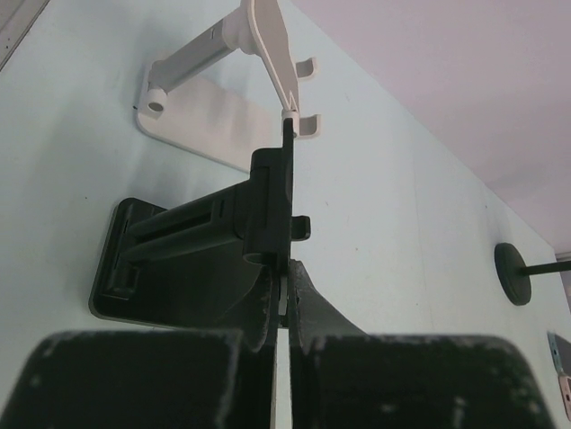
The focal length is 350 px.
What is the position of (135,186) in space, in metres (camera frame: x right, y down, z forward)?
(-0.094, -0.017, 0.219)

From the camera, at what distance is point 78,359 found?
3.3 cm

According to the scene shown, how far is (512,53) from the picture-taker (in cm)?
43.7

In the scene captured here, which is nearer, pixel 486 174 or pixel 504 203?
pixel 486 174

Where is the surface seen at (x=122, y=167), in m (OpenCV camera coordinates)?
(-0.101, -0.029, 0.218)

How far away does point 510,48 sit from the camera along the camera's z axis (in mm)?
431

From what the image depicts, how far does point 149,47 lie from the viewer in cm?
25.7

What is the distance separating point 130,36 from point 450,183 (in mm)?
501

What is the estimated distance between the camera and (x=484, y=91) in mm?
492

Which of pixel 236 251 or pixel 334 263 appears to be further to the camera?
pixel 334 263

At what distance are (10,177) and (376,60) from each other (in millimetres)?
430

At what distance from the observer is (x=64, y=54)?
215 mm

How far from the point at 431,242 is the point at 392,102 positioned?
20.6cm

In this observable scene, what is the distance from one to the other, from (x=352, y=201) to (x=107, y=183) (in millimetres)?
239

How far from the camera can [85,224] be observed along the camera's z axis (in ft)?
0.638

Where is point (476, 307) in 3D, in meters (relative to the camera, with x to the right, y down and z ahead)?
(0.273, 0.133, 0.496)

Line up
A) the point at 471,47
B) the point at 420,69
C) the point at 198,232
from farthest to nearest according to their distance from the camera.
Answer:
the point at 420,69 → the point at 471,47 → the point at 198,232

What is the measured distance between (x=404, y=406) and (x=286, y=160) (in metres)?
0.109

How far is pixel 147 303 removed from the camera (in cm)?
19.3

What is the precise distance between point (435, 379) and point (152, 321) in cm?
18.9

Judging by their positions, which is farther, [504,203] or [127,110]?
[504,203]

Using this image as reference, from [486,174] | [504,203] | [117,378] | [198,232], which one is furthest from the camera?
[504,203]

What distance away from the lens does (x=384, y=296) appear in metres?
0.358
